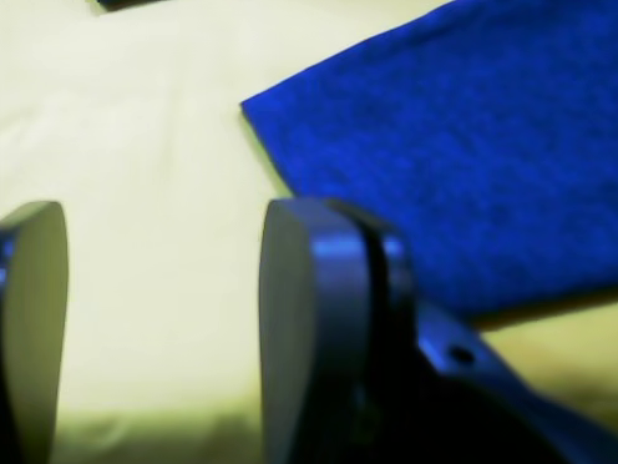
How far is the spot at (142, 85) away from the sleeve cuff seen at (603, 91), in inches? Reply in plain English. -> The 3D distance between the spot at (142, 85) and the sleeve cuff seen at (603, 91) comes to 5.1 in.
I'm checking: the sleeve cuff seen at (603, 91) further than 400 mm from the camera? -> no
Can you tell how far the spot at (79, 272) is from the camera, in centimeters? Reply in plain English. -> From the lens, the spot at (79, 272) is about 18.4 cm away.
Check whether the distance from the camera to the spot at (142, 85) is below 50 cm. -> yes
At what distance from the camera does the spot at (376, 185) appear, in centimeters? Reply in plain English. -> In this image, the depth of the spot at (376, 185) is roughly 19.1 cm.
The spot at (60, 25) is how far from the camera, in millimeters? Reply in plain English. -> From where the picture was taken, the spot at (60, 25) is about 222 mm away.
